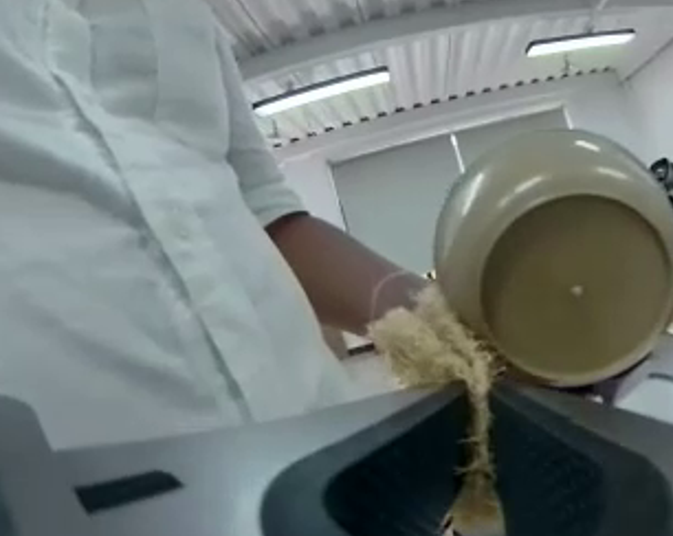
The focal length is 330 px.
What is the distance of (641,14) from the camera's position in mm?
1646

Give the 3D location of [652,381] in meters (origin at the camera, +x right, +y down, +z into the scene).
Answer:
(0.475, 0.212, 0.362)

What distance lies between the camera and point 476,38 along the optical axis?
2377mm

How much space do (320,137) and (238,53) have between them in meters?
1.79

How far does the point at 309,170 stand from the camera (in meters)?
4.29

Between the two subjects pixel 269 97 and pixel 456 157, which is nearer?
pixel 269 97

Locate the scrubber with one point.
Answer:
(432,356)

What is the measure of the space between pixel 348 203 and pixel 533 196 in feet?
13.59

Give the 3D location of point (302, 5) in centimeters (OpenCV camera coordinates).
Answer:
(-39.5, -180.2, 205.2)

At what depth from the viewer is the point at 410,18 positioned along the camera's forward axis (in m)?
2.13

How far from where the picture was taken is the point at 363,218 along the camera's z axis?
4100 mm

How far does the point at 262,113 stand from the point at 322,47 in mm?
842

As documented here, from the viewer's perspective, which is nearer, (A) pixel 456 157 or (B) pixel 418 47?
(B) pixel 418 47

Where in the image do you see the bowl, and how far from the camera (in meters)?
[566,260], 0.086 meters

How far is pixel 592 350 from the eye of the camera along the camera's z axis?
0.09 m

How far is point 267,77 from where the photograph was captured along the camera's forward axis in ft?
8.46

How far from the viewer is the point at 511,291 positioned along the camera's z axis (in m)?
0.10

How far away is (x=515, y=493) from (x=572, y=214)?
0.314 feet
